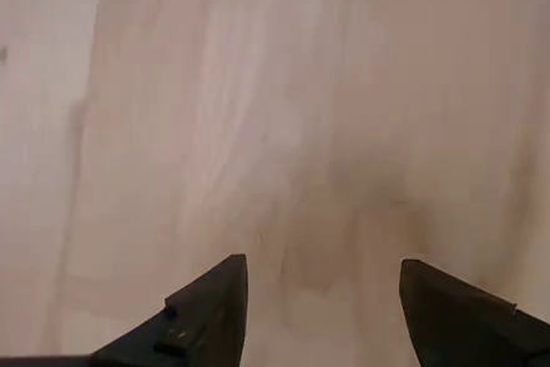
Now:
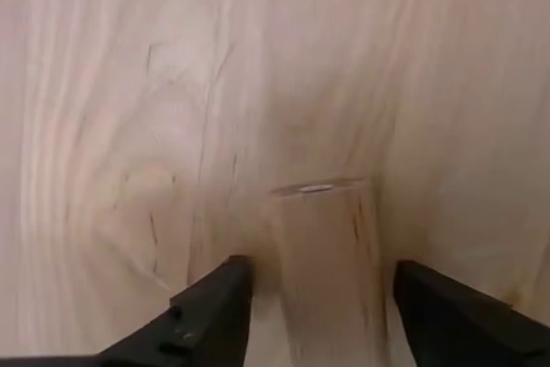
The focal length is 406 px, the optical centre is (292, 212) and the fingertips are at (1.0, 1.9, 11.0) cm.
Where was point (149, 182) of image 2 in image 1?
[259, 209]
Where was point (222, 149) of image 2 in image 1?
[303, 189]
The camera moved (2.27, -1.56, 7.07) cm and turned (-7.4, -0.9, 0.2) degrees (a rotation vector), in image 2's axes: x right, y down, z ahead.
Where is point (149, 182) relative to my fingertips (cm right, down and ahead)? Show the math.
In image 1: (259, 209)
Lens distortion: small
Corrected for the turn = (259, 209) rotated by (7.4, 0.9, -0.2) degrees = (265, 156)
Parallax in x = 265 - 149 = 116 px
Pixels from centre = 265 - 292 = -27 px
Depth = (focal length * move right - pixels from centre * move ahead) / parallax = (406 * 2.27 - (-27) * 7.07) / 116 = (921.62 - (-190.89)) / 116 = 1112.51 / 116 = 9.6 cm
Right of the camera = (x - centre x) * depth / focal length = (149 - 292) * 9.6 / 406 = -3.4 cm
Down from the camera = (y - centre y) * depth / focal length = (182 - 212) * 9.6 / 406 = -0.7 cm
Offset = (right, down, depth) - fingertips = (-3.4, -0.7, 9.6) - (1.0, 1.9, 11.0) = (-4.4, -2.6, -1.4) cm
Between the fingers? no
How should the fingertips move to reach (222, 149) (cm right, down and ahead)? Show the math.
In image 1: (303, 189)
Lens distortion: small
Corrected for the turn = (303, 189) rotated by (7.4, 0.9, -0.2) degrees = (309, 136)
Parallax in x = 309 - 222 = 87 px
Pixels from centre = 309 - 292 = 17 px
Depth = (focal length * move right - pixels from centre * move ahead) / parallax = (406 * 2.27 - 17 * 7.07) / 87 = (921.62 - 120.19) / 87 = 801.43 / 87 = 9.2 cm
Right of the camera = (x - centre x) * depth / focal length = (222 - 292) * 9.2 / 406 = -1.6 cm
Down from the camera = (y - centre y) * depth / focal length = (149 - 212) * 9.2 / 406 = -1.4 cm
Offset = (right, down, depth) - fingertips = (-1.6, -1.4, 9.2) - (1.0, 1.9, 11.0) = (-2.6, -3.3, -1.8) cm
Between the fingers? no
